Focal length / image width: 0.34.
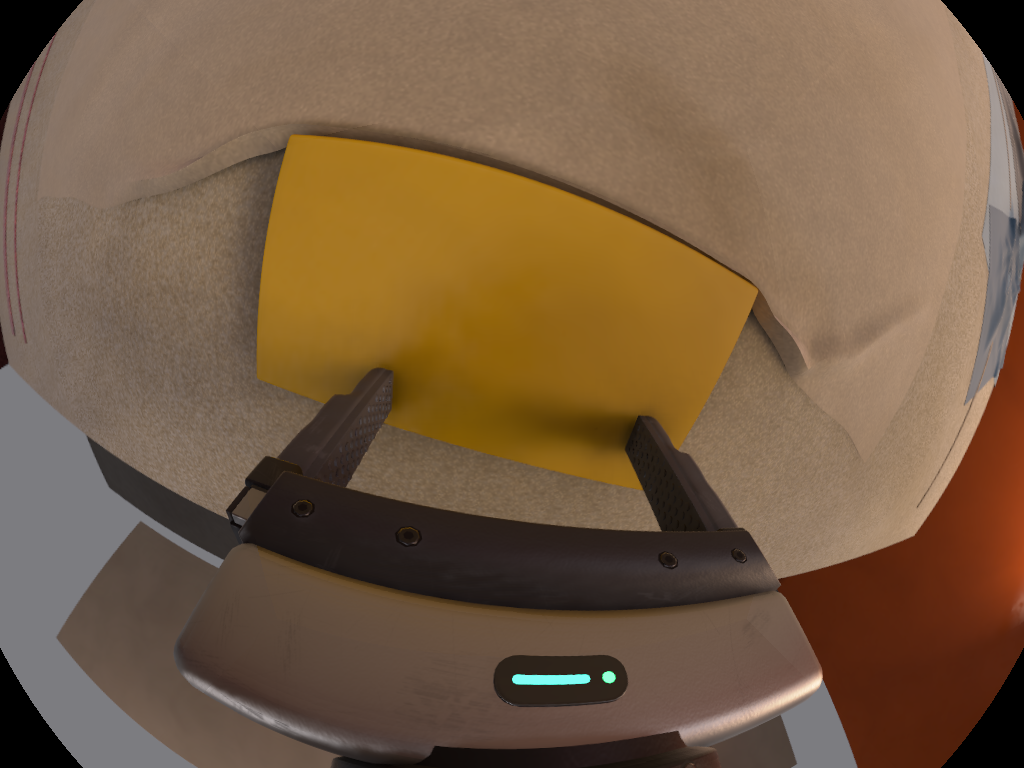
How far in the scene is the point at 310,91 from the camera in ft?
0.344

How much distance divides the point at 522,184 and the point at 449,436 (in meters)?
0.112

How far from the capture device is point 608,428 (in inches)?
6.14

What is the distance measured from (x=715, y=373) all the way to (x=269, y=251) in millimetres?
211

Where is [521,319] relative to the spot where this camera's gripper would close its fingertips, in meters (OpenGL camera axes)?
(0.002, 0.038, 0.017)

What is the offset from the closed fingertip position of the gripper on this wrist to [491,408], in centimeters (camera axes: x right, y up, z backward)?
(-1.1, 0.2, 0.1)

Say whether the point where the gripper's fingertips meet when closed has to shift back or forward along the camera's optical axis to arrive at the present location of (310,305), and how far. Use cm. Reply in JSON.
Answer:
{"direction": "back", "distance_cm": 2.2}

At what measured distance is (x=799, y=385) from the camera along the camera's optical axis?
0.558 ft

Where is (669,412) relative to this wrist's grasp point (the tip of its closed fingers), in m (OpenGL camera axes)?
(0.073, -0.001, -0.001)

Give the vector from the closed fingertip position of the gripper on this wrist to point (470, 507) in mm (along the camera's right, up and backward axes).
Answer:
(-28, -64, -53)

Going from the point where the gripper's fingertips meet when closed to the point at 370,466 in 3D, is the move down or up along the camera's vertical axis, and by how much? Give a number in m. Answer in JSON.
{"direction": "down", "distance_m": 0.037}

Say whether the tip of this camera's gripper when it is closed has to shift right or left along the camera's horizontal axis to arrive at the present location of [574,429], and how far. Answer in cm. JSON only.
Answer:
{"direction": "right", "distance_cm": 2.7}

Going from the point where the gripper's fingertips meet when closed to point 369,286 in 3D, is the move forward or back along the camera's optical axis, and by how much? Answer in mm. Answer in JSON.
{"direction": "back", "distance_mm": 24}

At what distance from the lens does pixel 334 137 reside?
0.102 meters

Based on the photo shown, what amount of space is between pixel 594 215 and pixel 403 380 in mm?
103

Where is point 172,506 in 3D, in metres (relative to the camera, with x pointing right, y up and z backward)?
(-2.019, -0.729, -1.261)

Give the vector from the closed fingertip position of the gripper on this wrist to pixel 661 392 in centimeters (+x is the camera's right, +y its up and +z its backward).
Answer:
(6.6, 0.9, 0.4)

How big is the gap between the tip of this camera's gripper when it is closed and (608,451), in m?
0.050

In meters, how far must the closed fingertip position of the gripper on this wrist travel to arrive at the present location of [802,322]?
0.177

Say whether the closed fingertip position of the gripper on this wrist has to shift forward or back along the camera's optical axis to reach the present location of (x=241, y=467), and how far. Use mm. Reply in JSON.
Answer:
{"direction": "forward", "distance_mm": 45}
